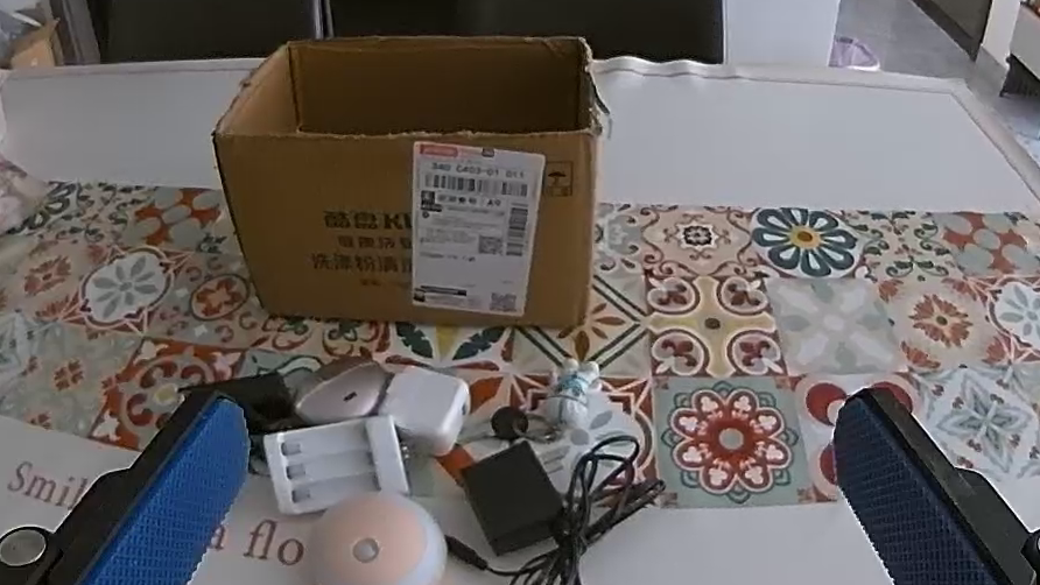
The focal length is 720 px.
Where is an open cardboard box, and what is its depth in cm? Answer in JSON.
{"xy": [412, 190], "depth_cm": 42.5}
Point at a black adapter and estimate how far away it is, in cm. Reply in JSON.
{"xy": [513, 493], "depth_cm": 35.5}
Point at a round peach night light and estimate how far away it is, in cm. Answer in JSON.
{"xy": [374, 556], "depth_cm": 31.3}
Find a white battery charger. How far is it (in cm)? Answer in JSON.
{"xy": [334, 462], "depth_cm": 37.2}
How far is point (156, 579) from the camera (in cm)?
7.4
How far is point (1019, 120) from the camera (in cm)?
228.5
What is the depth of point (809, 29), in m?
1.694
